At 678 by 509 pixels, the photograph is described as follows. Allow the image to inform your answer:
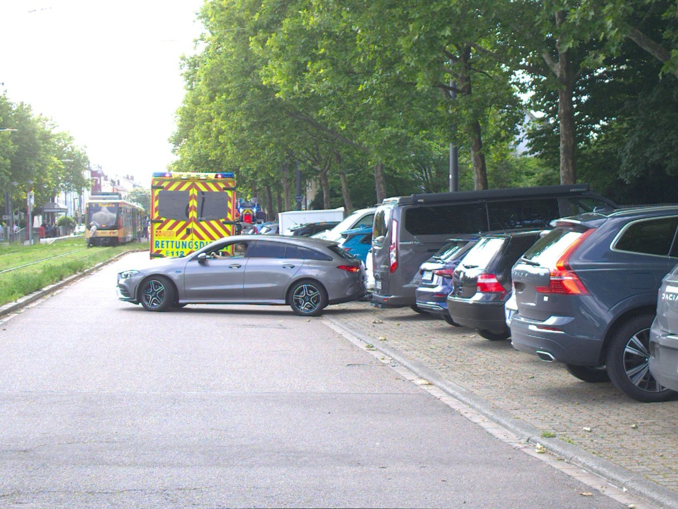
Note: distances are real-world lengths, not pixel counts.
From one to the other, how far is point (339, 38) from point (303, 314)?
5634 mm

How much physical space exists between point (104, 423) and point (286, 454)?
1.94 metres

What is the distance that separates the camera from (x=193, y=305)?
27.9 metres

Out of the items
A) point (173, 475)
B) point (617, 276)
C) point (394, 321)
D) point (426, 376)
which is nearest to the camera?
point (173, 475)

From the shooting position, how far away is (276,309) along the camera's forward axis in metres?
27.4

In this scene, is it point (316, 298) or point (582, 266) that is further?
point (316, 298)

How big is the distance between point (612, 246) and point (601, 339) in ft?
2.56

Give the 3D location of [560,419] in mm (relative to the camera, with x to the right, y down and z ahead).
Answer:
(1788, 1320, 11730)

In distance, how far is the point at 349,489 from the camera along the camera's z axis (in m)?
8.73

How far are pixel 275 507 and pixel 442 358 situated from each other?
9181 millimetres

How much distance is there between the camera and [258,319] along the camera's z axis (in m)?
24.8

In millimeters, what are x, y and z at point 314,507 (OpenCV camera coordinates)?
(-136, 1389, 8041)

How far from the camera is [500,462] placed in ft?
32.0

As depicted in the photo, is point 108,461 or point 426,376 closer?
point 108,461

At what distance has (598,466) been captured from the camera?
939 centimetres

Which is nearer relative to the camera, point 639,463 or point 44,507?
point 44,507

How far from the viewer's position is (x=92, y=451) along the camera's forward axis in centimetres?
998

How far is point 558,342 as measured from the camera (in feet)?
40.5

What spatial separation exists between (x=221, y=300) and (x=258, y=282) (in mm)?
741

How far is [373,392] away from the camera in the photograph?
1399cm

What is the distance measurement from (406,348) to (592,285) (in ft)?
21.5

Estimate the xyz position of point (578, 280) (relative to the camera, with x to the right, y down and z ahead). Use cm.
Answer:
(201, 22, 1224)

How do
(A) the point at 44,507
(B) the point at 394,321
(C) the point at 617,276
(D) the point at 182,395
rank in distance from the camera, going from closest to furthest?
(A) the point at 44,507 → (C) the point at 617,276 → (D) the point at 182,395 → (B) the point at 394,321
